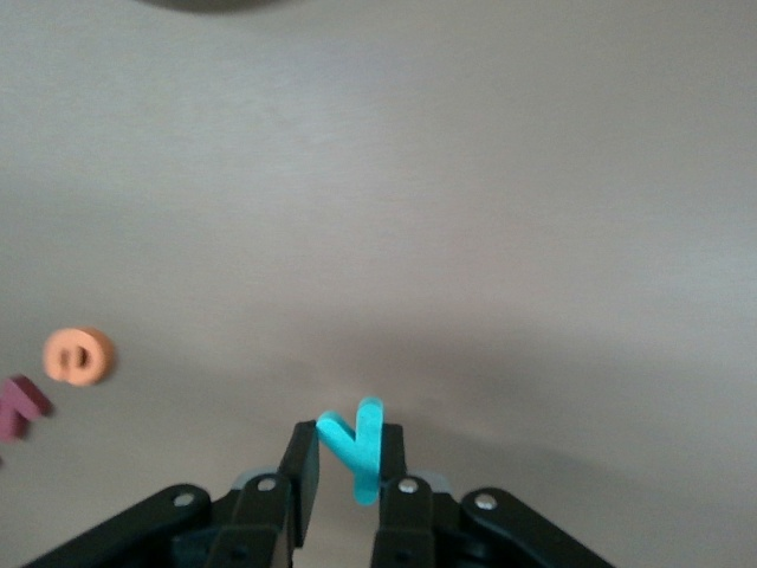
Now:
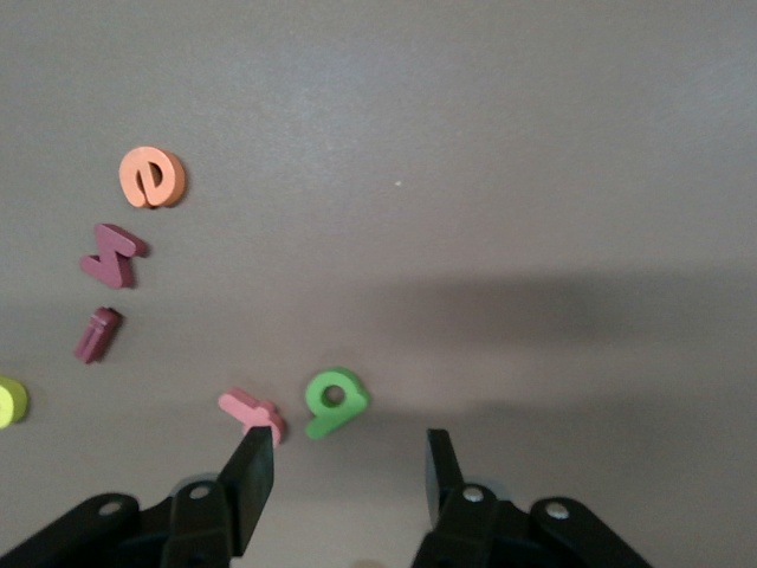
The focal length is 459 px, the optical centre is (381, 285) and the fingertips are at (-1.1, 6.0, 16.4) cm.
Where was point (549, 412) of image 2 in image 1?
out of view
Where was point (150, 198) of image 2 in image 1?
[69, 376]
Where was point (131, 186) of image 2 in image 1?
[53, 360]
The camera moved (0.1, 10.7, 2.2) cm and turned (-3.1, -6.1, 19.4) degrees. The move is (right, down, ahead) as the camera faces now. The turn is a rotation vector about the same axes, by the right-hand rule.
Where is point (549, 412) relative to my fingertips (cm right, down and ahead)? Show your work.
Match in image 1: out of view, so can't triangulate
Estimated depth ≈ 20.3 cm
Right of the camera = (x - centre x) × depth / focal length = (549 - 381) × 20.3 / 459 = 7.4 cm
Down from the camera = (y - centre y) × depth / focal length = (412 - 285) × 20.3 / 459 = 5.6 cm
Offset = (right, down, depth) - fingertips = (7.4, 5.6, 20.3) - (-1.1, 6.0, 16.4) = (8.5, -0.4, 3.9) cm
Between the fingers? no
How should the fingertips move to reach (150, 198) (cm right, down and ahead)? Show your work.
Match in image 1: (69, 376)
Lens distortion: small
Corrected for the turn = (69, 376) rotated by (3.1, 6.1, -19.4) degrees = (178, 430)
Parallax in y = 430 - 198 = 232 px
Pixels from centre = 430 - 285 = 145 px
Depth = (focal length × move down - pixels from centre × move ahead) / parallax = (459 × 10.7 - 145 × 2.2) / 232 = (4911.3 - 319) / 232 = 4592.3 / 232 = 19.8 cm
Right of the camera = (x - centre x) × depth / focal length = (150 - 381) × 19.8 / 459 = -10.0 cm
Down from the camera = (y - centre y) × depth / focal length = (198 - 285) × 19.8 / 459 = -3.8 cm
Offset = (right, down, depth) - fingertips = (-10.0, -3.8, 19.8) - (-1.1, 6.0, 16.4) = (-8.9, -9.8, 3.4) cm
Between the fingers? no
